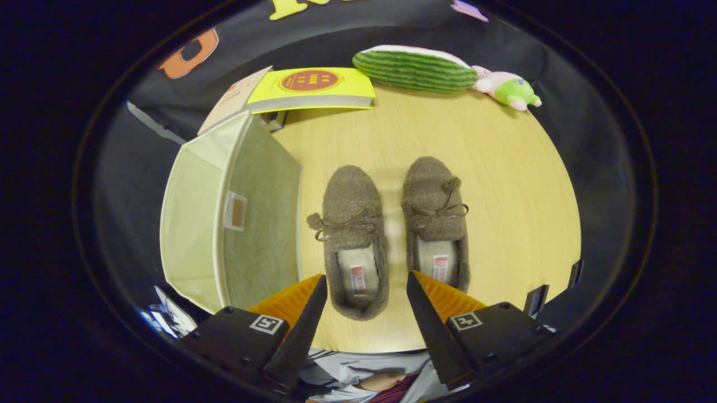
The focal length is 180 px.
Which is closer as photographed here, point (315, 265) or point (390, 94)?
point (315, 265)

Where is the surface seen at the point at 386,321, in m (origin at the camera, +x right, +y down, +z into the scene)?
(0.033, 0.201, 0.210)

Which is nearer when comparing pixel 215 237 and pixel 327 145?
pixel 215 237

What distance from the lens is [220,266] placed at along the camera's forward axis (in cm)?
11.0

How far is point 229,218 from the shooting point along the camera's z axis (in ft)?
0.442

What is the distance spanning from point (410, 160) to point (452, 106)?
22.1 cm

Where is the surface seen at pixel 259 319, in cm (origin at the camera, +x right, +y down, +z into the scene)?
(-5.3, 6.8, 6.0)

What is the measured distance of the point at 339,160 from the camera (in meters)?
0.306

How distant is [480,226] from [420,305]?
20.2cm

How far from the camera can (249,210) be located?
167 mm

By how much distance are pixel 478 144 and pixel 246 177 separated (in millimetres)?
385

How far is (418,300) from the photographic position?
10.9cm

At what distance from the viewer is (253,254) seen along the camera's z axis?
6.36 inches

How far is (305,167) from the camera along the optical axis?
0.313 metres

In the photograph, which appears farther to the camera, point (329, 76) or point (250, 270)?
point (329, 76)

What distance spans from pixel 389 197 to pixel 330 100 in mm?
251

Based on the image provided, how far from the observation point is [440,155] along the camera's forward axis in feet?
0.936

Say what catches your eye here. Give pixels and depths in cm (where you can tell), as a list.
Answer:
- yellow book (311, 87): 28.2 cm
- striped watermelon-shaped plush (415, 69)
- pale green fabric storage box (235, 212): 14.3 cm
